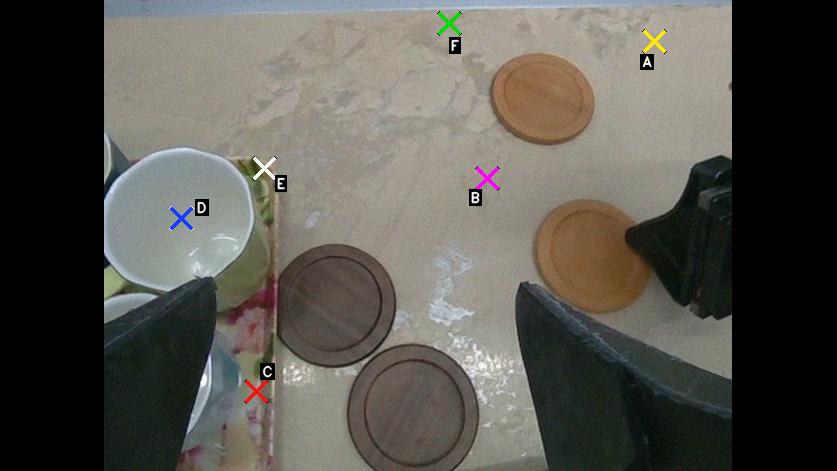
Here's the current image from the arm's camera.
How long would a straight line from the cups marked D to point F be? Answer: 30.0 centimeters
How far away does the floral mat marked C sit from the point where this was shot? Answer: 35.4 centimeters
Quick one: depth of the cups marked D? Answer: 32.6 centimeters
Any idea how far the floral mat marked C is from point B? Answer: 23.8 centimeters
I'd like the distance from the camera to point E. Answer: 39.5 centimeters
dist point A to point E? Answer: 37.8 centimeters
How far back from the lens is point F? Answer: 47.2 centimeters
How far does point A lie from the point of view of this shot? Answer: 48.4 centimeters
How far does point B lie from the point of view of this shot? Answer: 42.4 centimeters
